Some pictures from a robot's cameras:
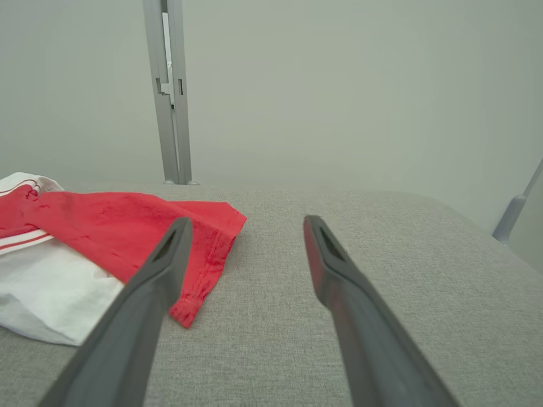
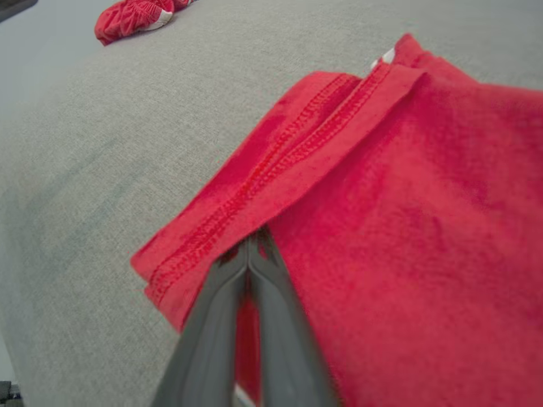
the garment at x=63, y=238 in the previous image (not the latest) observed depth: 21.9 centimeters
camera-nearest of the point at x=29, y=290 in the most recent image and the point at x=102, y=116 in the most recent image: the point at x=29, y=290 in the most recent image
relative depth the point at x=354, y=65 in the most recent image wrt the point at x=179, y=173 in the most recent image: 4.3 centimeters
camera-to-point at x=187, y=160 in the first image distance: 73.6 centimeters
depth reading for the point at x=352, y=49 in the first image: 64.6 centimeters
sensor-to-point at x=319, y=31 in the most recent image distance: 26.1 centimeters
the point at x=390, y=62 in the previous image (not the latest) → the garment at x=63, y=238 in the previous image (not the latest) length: 72.6 centimeters
